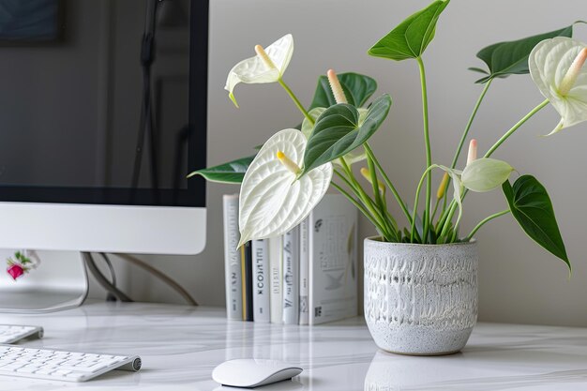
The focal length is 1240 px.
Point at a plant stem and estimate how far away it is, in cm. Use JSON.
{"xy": [427, 149], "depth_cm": 164.9}
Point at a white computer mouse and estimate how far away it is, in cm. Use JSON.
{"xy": [253, 372], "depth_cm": 151.0}
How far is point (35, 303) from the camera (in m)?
1.958
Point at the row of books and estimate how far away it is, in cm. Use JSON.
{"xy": [294, 267], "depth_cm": 185.3}
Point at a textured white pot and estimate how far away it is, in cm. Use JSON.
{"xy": [420, 295], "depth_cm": 162.5}
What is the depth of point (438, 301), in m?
1.625
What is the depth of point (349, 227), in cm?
190.7
